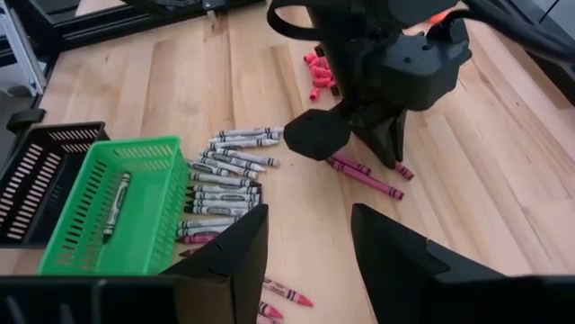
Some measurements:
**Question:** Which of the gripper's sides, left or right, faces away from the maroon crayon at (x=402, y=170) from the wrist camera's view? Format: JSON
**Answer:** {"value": "left"}

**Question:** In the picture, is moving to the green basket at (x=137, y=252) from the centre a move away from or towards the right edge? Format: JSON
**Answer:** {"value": "away from"}

